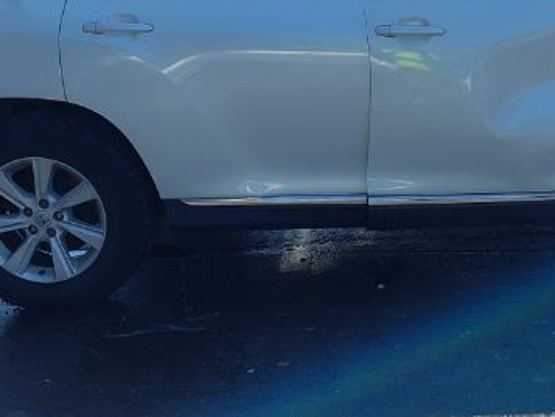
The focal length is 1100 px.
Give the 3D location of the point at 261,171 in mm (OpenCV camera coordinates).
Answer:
(-63, -154, 4643)

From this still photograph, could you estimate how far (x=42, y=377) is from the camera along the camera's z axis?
4.49m

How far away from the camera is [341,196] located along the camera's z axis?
4.63 m

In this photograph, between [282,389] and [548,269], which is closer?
[282,389]

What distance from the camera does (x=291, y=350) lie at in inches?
178

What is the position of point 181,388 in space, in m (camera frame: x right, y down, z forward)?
(-0.35, 0.67, 4.29)

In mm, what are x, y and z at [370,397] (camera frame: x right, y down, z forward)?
(346, 689, 4091)

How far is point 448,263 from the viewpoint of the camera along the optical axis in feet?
17.2

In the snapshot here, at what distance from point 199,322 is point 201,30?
4.14ft

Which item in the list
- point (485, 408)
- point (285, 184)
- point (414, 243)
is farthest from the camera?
point (414, 243)

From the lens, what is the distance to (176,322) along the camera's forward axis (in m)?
4.87

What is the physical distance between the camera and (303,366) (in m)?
4.38

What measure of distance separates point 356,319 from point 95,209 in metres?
1.22

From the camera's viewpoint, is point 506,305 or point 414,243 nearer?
point 506,305

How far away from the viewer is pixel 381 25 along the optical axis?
4.40 m

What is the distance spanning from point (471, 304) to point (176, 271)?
151cm

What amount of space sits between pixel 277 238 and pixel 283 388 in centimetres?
167

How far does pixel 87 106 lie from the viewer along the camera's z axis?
4640 millimetres

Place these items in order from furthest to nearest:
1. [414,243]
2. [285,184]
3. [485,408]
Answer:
[414,243] > [285,184] > [485,408]

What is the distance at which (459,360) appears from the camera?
4.29 meters

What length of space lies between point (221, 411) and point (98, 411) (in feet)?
1.48

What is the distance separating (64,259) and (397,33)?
5.71 ft

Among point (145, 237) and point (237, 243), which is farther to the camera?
point (237, 243)
